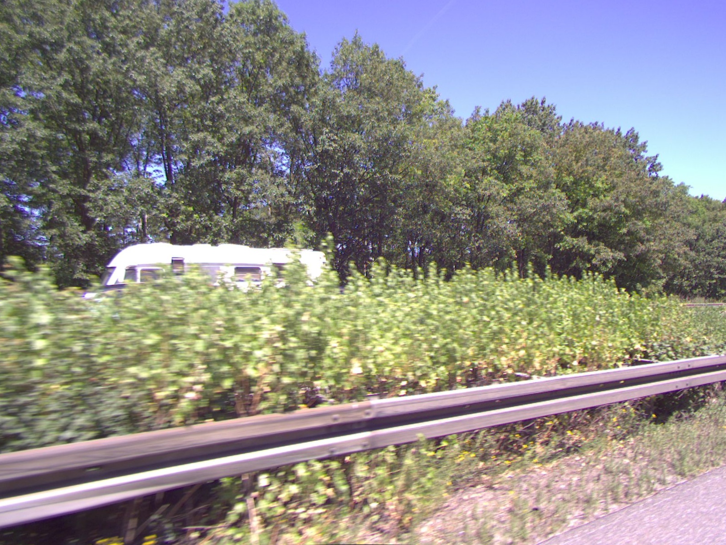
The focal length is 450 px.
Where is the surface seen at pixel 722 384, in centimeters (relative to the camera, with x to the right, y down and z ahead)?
(477, 143, 591)

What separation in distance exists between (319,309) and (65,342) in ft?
4.68

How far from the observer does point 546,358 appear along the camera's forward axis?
3744 mm

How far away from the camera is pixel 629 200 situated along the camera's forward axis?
4097 centimetres

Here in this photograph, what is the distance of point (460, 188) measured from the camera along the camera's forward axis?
1573 inches

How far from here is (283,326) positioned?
2.53 m

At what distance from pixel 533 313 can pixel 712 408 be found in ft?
8.89

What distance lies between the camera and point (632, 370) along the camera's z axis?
13.9ft

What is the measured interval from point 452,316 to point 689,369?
11.5 ft

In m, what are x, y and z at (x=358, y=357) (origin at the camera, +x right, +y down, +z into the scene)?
(-0.03, 0.52, 2.84)

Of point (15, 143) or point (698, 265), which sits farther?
point (698, 265)

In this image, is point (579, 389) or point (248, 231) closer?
point (579, 389)

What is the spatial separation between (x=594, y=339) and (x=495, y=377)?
1.19 metres

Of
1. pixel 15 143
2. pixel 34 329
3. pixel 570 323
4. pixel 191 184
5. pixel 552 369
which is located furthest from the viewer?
pixel 191 184

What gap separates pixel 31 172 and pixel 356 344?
24492 millimetres

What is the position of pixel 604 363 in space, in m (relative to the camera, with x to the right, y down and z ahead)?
(2.45, 0.89, 4.52)

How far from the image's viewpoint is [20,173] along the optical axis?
2070cm

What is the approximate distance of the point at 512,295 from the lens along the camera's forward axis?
4053 millimetres

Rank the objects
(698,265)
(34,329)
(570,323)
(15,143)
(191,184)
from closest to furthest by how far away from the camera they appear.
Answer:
(34,329), (570,323), (15,143), (191,184), (698,265)

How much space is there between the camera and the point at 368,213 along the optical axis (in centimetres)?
3671

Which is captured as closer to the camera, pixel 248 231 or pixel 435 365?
pixel 435 365

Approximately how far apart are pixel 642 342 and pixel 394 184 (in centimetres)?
3084

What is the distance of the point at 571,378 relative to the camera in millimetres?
3774
